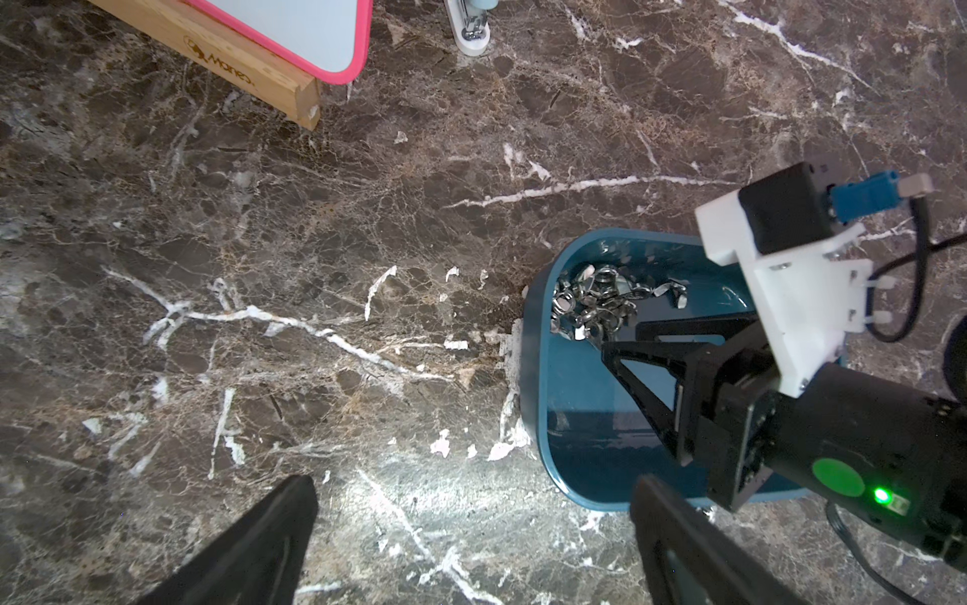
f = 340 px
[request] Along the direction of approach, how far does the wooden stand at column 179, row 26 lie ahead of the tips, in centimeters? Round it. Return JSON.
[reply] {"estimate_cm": 15}
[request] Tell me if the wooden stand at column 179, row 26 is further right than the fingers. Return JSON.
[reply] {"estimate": false}
